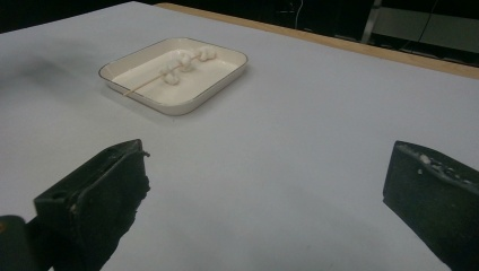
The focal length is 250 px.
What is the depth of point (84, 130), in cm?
24.6
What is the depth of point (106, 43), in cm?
41.7
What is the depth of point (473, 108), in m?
0.27
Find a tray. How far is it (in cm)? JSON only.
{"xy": [170, 106], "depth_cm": 24.8}
